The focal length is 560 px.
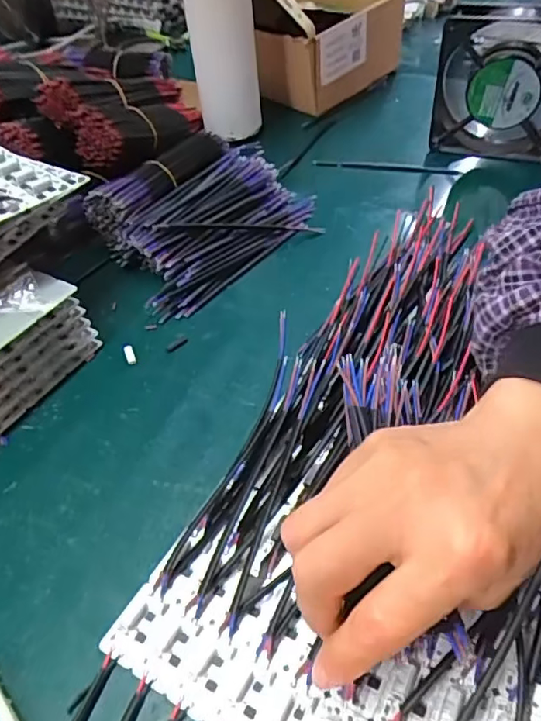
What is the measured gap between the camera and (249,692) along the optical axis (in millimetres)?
235

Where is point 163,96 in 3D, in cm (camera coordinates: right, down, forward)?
(-11.2, -27.8, 58.6)

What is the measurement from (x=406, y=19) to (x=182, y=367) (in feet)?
2.245

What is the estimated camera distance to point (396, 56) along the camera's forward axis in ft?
2.151

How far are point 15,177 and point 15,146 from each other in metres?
0.111

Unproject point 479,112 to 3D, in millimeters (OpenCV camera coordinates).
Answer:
(193, -229, 513)

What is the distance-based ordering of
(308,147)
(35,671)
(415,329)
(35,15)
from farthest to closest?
(35,15) → (308,147) → (415,329) → (35,671)

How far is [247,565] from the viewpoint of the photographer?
0.274 meters

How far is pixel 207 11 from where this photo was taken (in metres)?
0.520

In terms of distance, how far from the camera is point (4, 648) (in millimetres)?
256

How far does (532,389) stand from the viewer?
24.0 centimetres

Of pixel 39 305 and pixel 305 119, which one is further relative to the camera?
pixel 305 119

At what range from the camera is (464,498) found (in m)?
0.196

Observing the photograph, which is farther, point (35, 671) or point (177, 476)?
point (177, 476)

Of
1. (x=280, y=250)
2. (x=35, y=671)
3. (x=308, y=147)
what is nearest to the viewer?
(x=35, y=671)

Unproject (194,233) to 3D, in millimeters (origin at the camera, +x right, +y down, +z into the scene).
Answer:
(-62, -102, 449)

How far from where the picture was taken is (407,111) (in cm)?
59.7

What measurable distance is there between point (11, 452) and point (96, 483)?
0.063m

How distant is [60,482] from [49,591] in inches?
2.54

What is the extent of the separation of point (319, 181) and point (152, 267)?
0.186 meters

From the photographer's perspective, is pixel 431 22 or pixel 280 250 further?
pixel 431 22

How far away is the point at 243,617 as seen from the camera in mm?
258

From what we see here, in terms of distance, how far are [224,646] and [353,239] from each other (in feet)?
1.088
